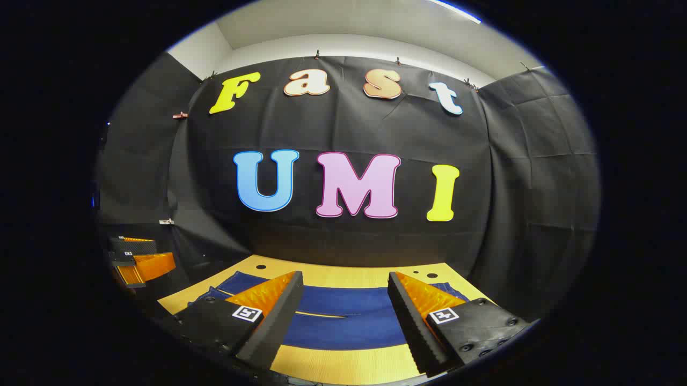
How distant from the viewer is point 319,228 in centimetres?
75.7

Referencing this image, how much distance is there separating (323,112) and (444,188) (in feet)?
2.307

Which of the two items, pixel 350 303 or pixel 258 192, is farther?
pixel 258 192

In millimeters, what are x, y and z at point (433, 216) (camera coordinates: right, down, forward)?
(428, 103, 742)

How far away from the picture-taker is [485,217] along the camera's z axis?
2.416 ft

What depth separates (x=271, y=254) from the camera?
79.7cm

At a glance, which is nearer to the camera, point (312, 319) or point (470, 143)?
point (312, 319)

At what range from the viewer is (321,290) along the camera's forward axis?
57.7 cm

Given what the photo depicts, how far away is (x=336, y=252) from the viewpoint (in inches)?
30.74

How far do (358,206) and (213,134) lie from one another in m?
0.897

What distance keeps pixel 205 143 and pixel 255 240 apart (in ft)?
2.238

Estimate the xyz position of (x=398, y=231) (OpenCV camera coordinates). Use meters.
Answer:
(0.253, 0.182, 0.757)

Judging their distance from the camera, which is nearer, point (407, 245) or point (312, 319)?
point (312, 319)

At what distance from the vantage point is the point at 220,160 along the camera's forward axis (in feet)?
2.280

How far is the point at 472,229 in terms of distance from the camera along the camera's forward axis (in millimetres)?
747

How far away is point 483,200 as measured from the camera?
2.386ft

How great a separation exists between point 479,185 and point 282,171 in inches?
39.86

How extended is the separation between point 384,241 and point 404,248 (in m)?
0.120

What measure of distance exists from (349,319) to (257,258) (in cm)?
63.1

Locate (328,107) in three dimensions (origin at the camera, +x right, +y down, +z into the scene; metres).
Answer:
(-0.073, -0.477, 0.696)

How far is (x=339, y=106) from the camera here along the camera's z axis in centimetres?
69.6
